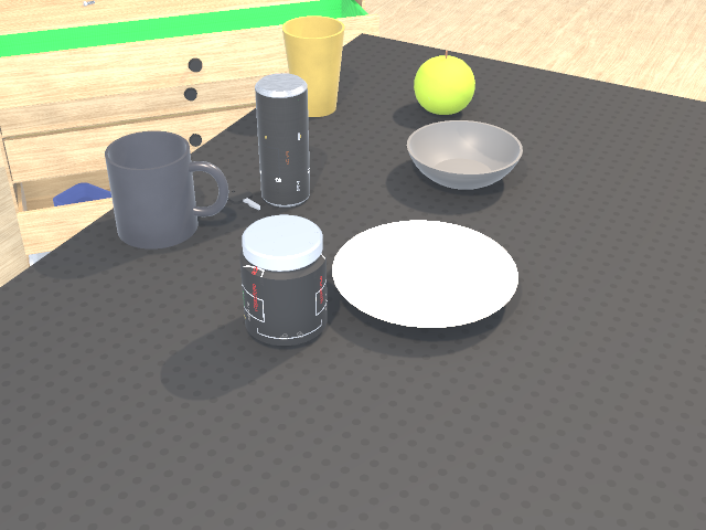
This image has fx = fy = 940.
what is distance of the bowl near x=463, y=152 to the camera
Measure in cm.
About 109.5 centimetres
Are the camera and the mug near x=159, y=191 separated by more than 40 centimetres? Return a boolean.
True
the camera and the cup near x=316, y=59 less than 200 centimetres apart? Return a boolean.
True
